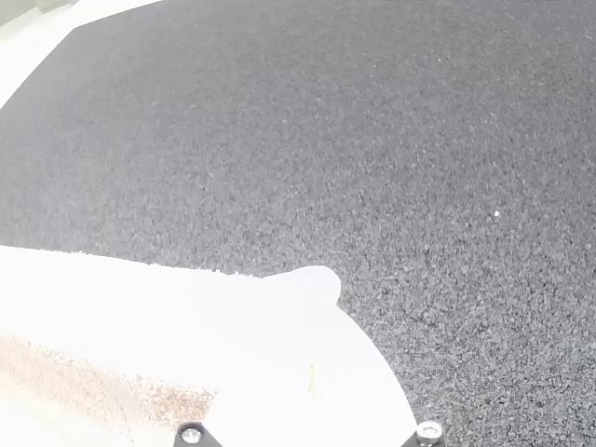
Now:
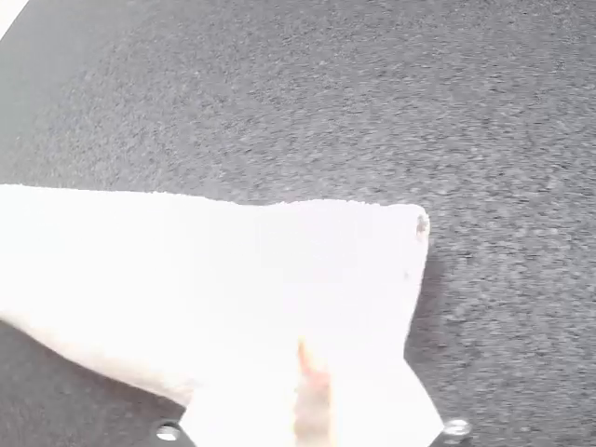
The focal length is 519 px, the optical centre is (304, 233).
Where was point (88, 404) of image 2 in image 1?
out of view
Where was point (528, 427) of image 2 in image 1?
out of view
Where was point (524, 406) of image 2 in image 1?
out of view
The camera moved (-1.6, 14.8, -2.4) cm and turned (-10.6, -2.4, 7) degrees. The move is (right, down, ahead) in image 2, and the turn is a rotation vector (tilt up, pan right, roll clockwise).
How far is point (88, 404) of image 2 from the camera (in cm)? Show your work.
In image 1: out of view, so can't triangulate
Depth by eye ≈ 24.3 cm
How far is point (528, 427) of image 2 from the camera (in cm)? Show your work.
In image 1: out of view, so can't triangulate
Depth by eye ≈ 15.8 cm
